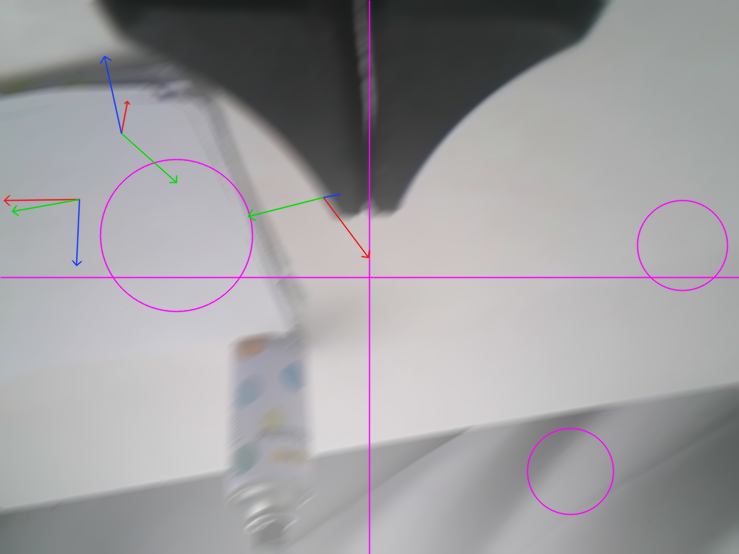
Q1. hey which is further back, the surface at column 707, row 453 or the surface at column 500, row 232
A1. surface at column 707, row 453

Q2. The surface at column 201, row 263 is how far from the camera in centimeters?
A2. 38.2

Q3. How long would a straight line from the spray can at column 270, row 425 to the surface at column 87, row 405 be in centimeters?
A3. 22.7

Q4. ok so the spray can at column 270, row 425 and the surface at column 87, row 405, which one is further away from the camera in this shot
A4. surface at column 87, row 405

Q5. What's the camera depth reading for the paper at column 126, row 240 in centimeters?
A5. 35.8

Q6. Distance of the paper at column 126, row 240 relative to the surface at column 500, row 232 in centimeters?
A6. 24.9

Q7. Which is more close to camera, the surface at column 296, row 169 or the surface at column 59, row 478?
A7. surface at column 296, row 169

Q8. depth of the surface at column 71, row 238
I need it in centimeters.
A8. 35.1

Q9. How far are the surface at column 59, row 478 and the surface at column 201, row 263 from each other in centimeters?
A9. 41.9

